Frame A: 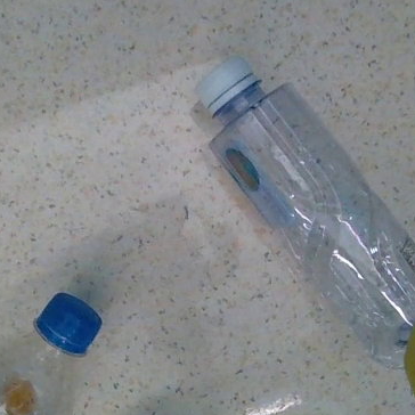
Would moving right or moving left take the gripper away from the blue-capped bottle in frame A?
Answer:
right
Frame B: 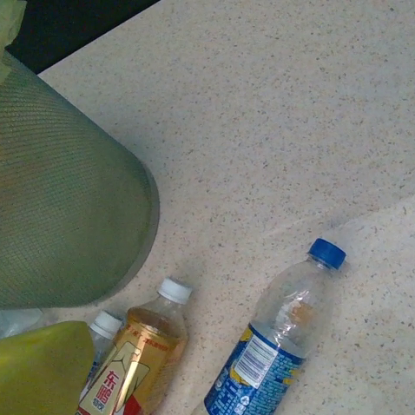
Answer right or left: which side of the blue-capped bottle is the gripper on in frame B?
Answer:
left
